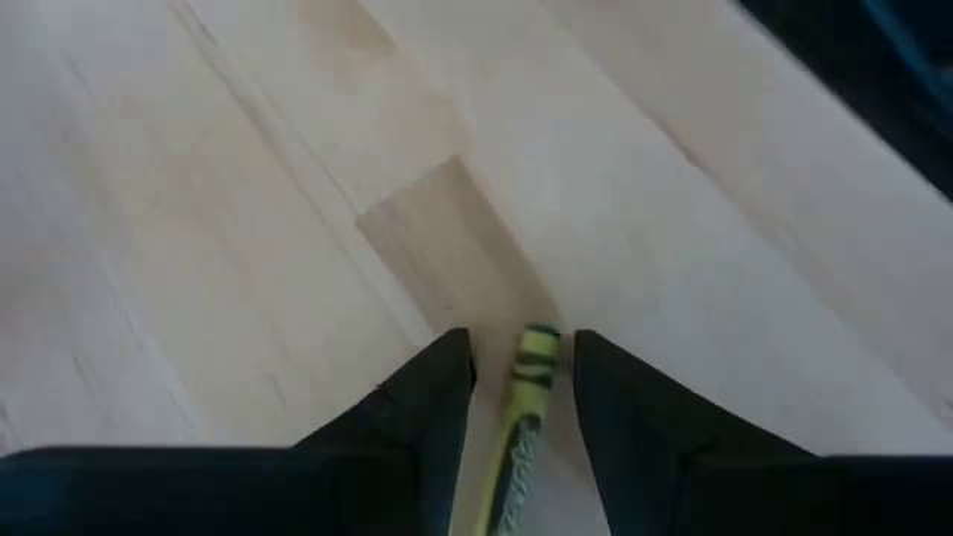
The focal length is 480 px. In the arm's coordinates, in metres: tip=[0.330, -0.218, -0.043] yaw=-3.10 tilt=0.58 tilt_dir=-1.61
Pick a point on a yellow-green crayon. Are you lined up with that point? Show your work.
Yellow-green crayon: pixel (520, 432)
Where the gripper would land: (524, 356)
Offset right in the picture ≈ -0.002 m
Offset up in the picture ≈ -0.016 m
Picture right, in the arm's axes = (cos(yaw), sin(yaw)) = (cos(-3.10), sin(-3.10)) = (-0.999, -0.042)
Picture up, in the arm's axes = (-sin(yaw), cos(yaw)) = (0.042, -0.999)
Move = offset right × picture right + offset up × picture up = -0.002 × (-0.999, -0.042) + (-0.016) × (0.042, -0.999) = (0.001, 0.016) m
New position = tip + move = (0.330, -0.218) + (0.001, 0.016) = (0.331, -0.202) m
Distance to move = √(0.001² + 0.016²) = 0.016 m
Lined up (within 0.02 m)? 0.016 < 0.02, so yes
